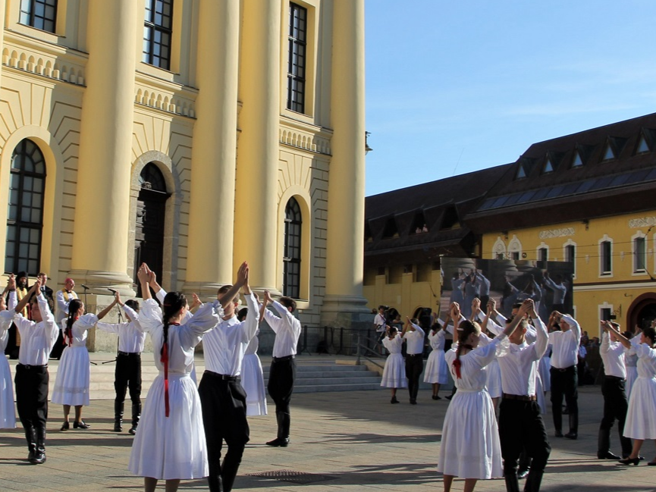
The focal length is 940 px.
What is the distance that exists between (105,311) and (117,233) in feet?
36.4

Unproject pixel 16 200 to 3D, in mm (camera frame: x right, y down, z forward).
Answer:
(-7842, -1145, 23362)

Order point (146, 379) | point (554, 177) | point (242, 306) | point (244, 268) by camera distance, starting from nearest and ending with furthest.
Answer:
point (244, 268)
point (242, 306)
point (146, 379)
point (554, 177)

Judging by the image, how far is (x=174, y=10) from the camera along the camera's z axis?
2783 centimetres

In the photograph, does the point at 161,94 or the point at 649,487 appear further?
the point at 161,94

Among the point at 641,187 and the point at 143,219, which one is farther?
the point at 641,187

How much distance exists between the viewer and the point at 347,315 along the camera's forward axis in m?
31.9

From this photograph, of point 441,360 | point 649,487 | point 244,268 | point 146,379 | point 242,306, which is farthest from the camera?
point 441,360

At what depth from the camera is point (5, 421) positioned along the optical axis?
10.5m

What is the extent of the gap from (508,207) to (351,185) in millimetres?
26391

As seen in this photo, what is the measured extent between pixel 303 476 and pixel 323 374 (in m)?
14.3

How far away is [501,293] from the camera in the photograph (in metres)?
27.6

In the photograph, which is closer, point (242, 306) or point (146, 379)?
point (242, 306)

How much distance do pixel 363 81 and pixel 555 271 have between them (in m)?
9.80

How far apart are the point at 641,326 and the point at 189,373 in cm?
4338

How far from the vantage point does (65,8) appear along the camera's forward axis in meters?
24.4

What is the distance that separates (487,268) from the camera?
27.0m

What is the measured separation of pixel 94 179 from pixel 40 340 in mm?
13711

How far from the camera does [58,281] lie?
24.0m

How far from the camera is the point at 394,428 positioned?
16343mm

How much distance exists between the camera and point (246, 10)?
29.7 meters

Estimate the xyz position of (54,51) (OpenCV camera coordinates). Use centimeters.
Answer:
(-703, -501, 2388)

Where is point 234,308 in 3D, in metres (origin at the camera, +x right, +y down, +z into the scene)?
(-1.09, 0.73, 10.92)
